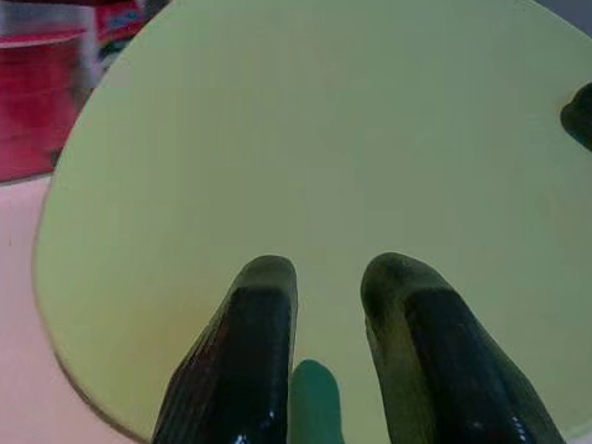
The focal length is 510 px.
Operator: Estimate the depth separation of the spot at pixel (x=51, y=233) relative to the spot at pixel (x=126, y=443).
Robot: Approx. 2.9 cm
Operator: Which one is closer up, the spot at pixel (x=423, y=346) or the spot at pixel (x=104, y=24)?
Robot: The spot at pixel (x=423, y=346)
Operator: Would you say the spot at pixel (x=17, y=10) sits under 20 cm away from the camera? Write 1 for yes and 0 for no.
Robot: 0
Operator: What's the z-distance of the spot at pixel (x=37, y=275) from the camera?
Robot: Approx. 16.5 cm
Operator: Work out how far the spot at pixel (x=127, y=26) is from the camera's viewpoint.
Robot: Approx. 40.5 cm
